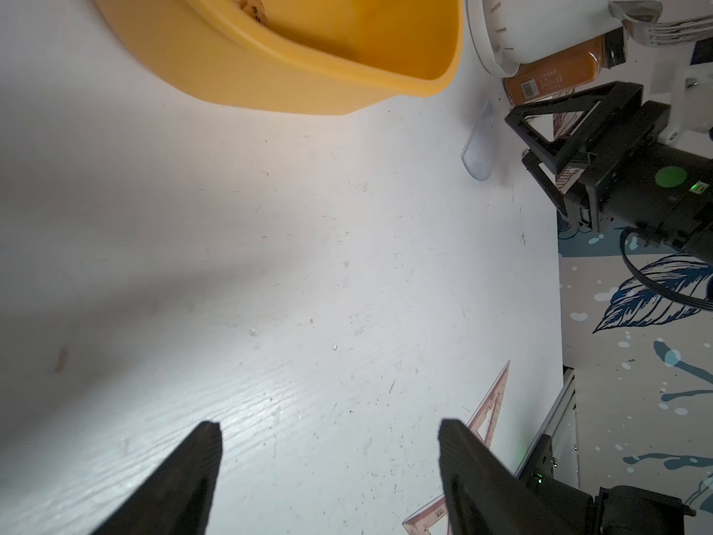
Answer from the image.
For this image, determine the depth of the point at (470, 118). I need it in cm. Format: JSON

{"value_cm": 32.1}

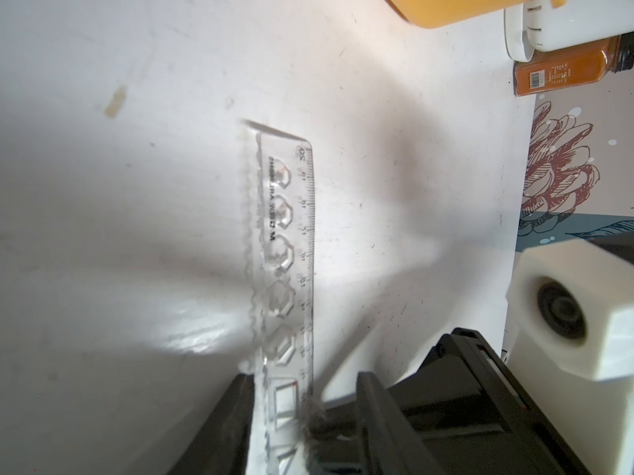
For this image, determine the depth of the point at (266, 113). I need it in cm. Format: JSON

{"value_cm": 8.7}

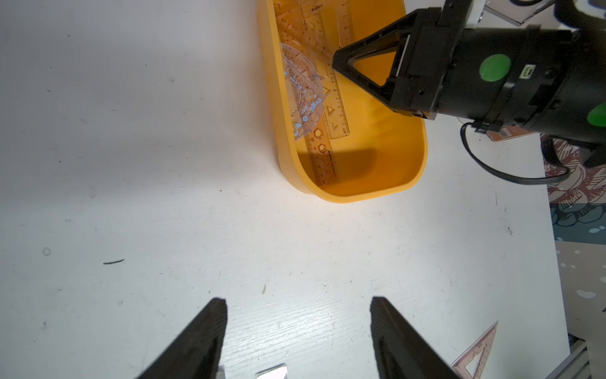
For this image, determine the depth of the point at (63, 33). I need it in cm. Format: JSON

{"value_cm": 16.9}

